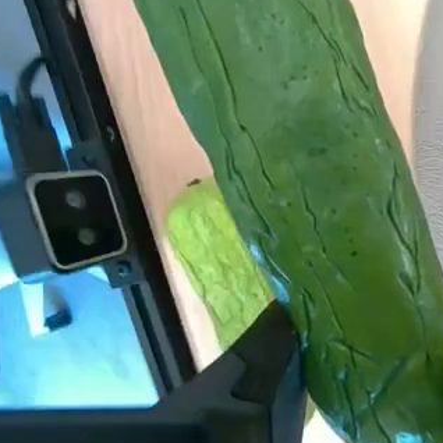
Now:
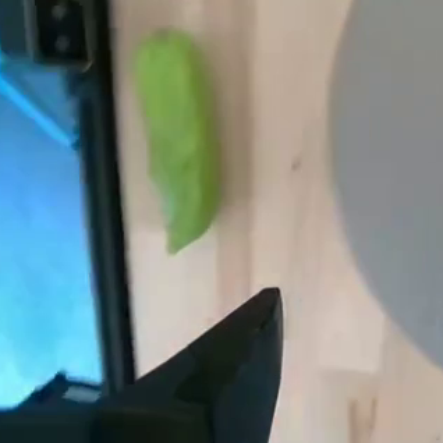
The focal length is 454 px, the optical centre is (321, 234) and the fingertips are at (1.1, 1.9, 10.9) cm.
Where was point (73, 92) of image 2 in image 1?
[115, 281]
